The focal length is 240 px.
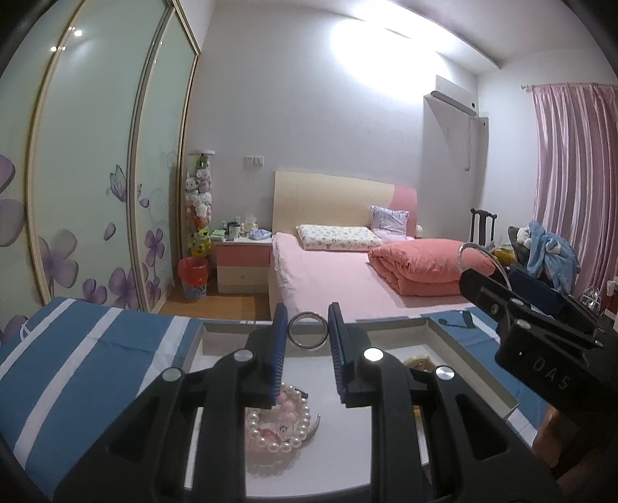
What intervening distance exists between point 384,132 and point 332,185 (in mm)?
830

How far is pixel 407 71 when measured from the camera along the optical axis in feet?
6.412

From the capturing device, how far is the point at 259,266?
188.3 cm

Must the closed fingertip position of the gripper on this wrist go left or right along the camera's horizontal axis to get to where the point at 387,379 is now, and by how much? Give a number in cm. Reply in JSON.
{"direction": "right", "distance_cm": 2.5}

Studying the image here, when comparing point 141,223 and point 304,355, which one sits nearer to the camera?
point 304,355

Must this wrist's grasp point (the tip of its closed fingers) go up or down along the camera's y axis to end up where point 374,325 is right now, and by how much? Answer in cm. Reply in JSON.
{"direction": "down", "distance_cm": 6.5}

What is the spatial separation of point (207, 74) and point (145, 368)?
2.461 metres

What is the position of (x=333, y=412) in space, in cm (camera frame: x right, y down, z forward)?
(2.4, 15.6, 19.3)

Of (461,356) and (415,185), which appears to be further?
(415,185)

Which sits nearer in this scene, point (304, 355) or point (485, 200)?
point (304, 355)

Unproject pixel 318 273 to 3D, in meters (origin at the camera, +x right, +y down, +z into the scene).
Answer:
(0.054, 0.123, 1.376)

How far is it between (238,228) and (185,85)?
1.444 m

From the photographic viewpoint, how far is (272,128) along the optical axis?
6.362ft

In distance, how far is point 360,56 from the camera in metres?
1.837

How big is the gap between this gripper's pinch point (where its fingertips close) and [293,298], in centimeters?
97.3

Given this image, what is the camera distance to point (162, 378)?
61 millimetres

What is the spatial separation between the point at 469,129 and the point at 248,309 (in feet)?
10.917

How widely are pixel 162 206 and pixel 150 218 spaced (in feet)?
0.745

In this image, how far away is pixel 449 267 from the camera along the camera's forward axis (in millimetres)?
1121

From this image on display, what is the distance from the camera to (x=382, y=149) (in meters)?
2.177

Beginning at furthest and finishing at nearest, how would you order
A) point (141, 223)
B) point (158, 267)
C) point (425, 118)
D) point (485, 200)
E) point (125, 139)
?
point (485, 200)
point (425, 118)
point (158, 267)
point (141, 223)
point (125, 139)

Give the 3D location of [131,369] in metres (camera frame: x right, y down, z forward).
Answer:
(-0.207, 0.136, 0.194)

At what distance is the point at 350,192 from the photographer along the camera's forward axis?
215.9 cm

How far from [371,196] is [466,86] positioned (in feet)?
7.690

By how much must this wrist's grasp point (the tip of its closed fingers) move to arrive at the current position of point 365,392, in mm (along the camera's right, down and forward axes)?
(19, 10, -65)

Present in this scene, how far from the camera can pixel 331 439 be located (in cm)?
16.1

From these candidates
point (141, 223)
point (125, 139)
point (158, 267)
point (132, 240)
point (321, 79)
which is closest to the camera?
point (125, 139)
